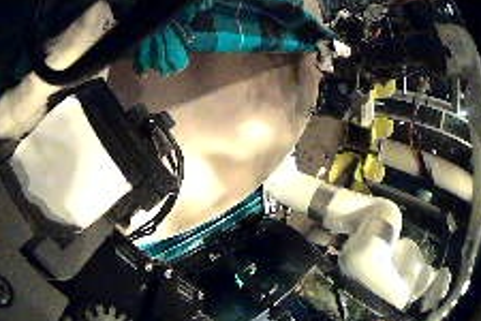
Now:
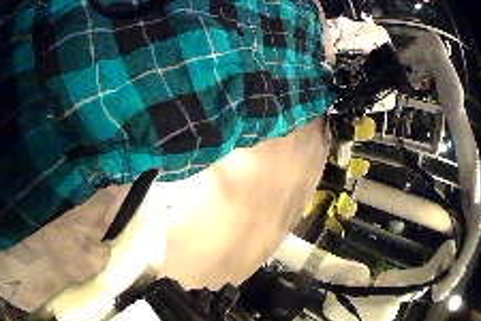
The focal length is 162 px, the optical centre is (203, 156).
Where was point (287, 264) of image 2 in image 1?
[293, 206]
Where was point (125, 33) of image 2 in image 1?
out of view
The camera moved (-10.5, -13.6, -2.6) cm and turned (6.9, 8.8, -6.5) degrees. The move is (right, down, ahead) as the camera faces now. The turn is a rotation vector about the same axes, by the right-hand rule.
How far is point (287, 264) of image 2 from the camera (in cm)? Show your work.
Match in image 1: (293, 206)
Lens distortion: too large to triangulate
Depth by eye ≈ 38.4 cm
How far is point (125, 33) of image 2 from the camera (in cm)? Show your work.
Match in image 1: out of view, so can't triangulate
Depth by eye ≈ 8.2 cm
